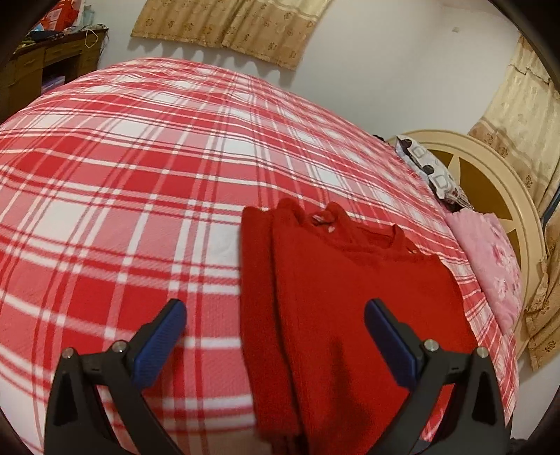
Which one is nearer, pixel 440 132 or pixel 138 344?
pixel 138 344

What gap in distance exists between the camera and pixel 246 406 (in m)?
0.10

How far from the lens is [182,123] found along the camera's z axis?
273 mm

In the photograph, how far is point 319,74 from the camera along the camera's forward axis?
4.812ft

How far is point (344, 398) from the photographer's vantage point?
106mm

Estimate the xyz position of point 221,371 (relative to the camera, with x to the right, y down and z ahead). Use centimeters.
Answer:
(-3.3, 8.3, 11.1)

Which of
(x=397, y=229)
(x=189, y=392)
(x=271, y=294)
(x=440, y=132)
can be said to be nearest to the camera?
(x=189, y=392)

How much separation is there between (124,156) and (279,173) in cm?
20.0

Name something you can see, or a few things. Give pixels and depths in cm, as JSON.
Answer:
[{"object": "red-and-white plaid bed cover", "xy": [140, 196], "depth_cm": 16.5}, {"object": "red sweater", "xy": [350, 298], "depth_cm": 16.7}]

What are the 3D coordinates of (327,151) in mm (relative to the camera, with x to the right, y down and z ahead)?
(123, -201, 453)

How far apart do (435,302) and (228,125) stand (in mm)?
438

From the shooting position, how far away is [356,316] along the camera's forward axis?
156 millimetres

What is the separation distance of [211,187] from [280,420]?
210mm

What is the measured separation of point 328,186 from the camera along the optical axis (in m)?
0.33

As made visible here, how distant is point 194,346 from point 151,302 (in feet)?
0.13

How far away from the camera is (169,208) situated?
17.1 centimetres

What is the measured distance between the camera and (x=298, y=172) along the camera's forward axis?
31.3 centimetres

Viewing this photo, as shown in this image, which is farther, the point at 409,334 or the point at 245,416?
the point at 245,416
